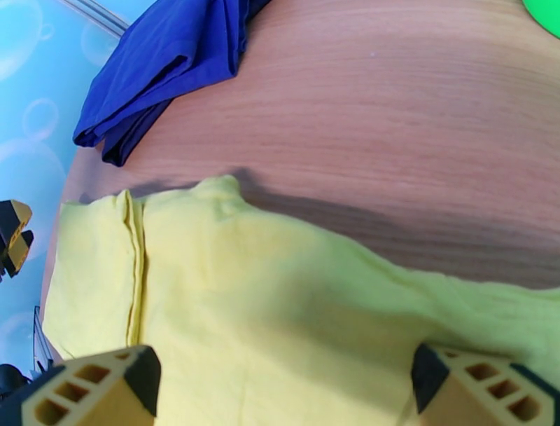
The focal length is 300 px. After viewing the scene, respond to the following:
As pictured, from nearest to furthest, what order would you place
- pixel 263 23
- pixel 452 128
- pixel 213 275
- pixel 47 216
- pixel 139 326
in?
1. pixel 452 128
2. pixel 213 275
3. pixel 139 326
4. pixel 263 23
5. pixel 47 216

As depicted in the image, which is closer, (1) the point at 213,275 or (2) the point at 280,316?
(2) the point at 280,316

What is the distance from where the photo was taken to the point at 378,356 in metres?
0.106

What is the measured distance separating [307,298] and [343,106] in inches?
4.52

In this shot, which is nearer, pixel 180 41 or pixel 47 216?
pixel 180 41

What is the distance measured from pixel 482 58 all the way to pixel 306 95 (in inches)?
4.87

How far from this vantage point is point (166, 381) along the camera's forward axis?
173 millimetres

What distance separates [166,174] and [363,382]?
0.743ft

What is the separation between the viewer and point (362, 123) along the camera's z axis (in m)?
0.159

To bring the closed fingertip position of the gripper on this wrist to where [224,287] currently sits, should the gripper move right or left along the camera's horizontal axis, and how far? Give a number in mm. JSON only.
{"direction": "left", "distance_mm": 37}

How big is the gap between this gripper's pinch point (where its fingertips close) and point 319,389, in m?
0.041

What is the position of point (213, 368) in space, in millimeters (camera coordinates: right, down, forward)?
(-44, 89, 156)

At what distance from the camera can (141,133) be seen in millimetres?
293

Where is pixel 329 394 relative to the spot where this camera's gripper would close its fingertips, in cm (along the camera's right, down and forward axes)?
(1.7, 2.9, 2.4)

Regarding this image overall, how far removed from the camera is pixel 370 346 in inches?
4.29

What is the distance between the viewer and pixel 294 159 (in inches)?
6.99

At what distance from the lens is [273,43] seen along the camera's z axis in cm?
22.4

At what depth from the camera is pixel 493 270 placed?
0.345 feet

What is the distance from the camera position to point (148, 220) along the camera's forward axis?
0.680 feet

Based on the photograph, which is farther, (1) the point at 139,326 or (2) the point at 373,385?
(1) the point at 139,326

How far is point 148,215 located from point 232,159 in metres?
0.079

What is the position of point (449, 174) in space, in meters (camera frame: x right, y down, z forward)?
(0.080, -0.022, 0.127)

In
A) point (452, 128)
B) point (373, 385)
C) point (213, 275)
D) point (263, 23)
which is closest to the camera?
point (373, 385)

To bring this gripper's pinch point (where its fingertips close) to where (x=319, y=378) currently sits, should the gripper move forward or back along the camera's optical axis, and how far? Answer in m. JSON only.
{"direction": "forward", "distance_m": 0.028}

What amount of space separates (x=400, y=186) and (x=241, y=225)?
0.278ft

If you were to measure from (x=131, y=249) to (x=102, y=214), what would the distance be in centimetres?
6.2

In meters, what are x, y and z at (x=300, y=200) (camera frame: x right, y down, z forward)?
(0.008, -0.011, 0.168)
